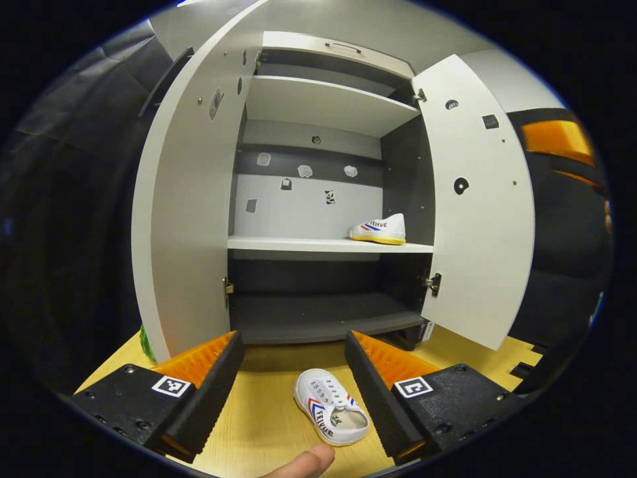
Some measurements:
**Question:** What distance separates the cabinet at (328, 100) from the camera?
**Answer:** Maybe 479 mm.

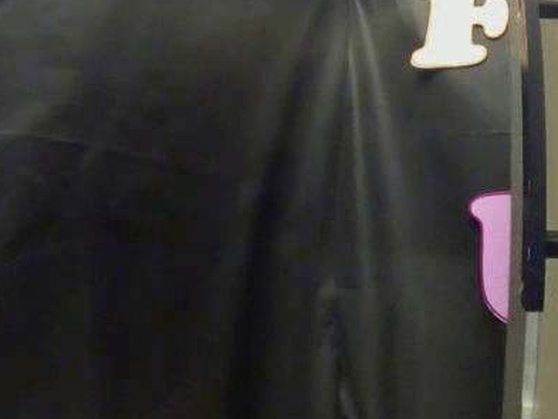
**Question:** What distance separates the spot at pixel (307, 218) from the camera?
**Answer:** Maybe 992 mm.

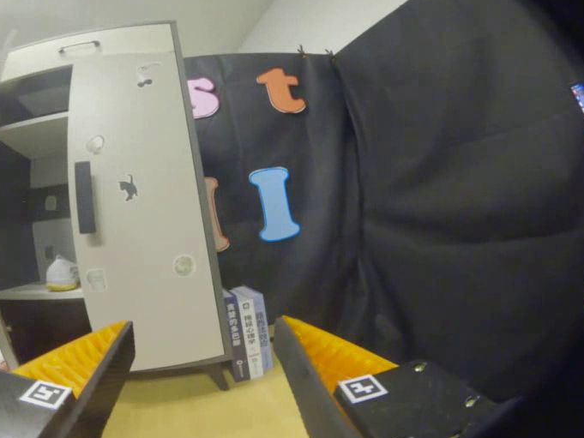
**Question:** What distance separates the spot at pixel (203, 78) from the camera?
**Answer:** Maybe 1050 mm.

